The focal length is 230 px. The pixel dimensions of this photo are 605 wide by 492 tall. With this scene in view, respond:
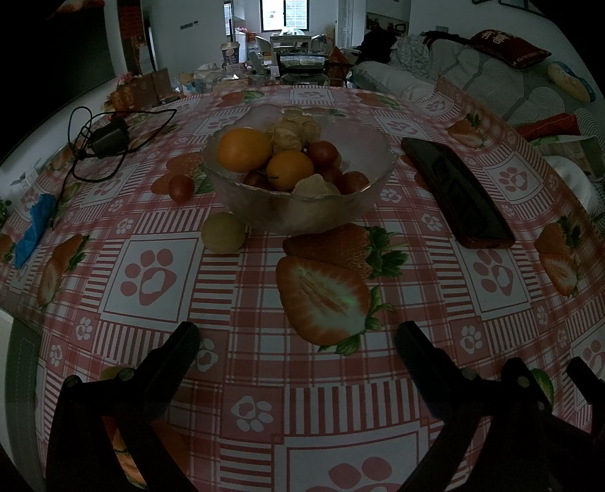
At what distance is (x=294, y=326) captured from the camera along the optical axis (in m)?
0.113

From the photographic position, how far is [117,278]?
12.7cm

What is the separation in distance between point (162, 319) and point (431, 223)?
0.193 meters

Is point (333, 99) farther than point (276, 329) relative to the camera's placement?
Yes

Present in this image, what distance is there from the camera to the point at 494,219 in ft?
0.489

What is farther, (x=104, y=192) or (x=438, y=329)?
(x=104, y=192)

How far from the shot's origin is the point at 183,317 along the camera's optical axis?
11.4cm

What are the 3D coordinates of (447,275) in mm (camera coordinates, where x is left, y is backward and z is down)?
(-98, -128, 11)

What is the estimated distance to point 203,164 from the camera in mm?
118

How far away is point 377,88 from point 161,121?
1710 mm

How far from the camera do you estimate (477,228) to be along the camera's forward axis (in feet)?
0.470

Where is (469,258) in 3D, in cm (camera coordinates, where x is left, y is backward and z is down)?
(-12.7, -13.6, 0.0)

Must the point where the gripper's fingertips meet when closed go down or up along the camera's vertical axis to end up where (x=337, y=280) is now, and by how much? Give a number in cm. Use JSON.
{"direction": "up", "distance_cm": 2.2}

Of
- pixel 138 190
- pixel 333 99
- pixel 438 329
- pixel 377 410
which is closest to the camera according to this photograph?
pixel 377 410

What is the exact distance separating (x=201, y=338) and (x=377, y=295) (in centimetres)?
9.7

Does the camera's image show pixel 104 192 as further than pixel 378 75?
No

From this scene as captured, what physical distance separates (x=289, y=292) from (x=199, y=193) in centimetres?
11.6

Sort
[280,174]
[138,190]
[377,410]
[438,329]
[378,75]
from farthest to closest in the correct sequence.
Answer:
[378,75] > [138,190] > [280,174] > [438,329] > [377,410]

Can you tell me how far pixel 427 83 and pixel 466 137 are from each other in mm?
1357

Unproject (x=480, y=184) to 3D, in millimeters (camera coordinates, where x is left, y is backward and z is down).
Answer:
(-192, -178, -77)

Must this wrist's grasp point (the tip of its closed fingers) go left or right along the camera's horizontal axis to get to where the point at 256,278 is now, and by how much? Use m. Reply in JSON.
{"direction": "left", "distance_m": 0.022}

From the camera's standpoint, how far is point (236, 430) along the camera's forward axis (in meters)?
0.081

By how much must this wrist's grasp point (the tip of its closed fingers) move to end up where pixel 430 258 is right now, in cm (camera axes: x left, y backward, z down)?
(-8.9, -0.6, -3.5)

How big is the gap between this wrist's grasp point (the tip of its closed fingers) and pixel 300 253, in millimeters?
38

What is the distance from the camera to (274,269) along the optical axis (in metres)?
0.133

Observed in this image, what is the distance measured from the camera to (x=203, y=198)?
0.559 ft

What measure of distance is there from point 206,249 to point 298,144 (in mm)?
94
